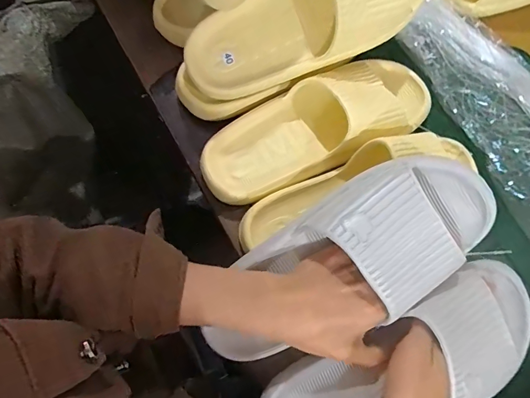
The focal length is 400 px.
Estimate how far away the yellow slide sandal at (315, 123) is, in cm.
41.1
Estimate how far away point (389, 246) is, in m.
0.305
